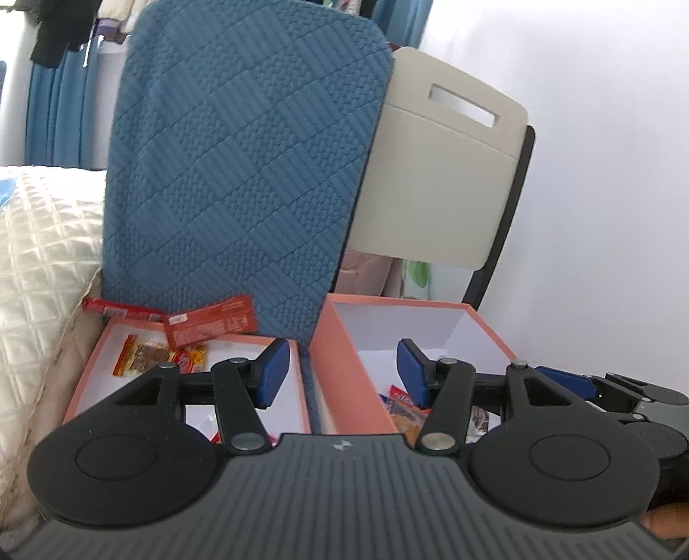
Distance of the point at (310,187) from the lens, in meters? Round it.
0.42
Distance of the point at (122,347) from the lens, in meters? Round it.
0.41
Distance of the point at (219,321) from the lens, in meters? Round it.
0.47
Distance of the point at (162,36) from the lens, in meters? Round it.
0.28
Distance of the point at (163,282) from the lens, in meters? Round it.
0.44
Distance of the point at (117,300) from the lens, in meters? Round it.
0.41
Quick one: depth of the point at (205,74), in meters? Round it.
0.32
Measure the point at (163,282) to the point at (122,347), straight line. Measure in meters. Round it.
0.13
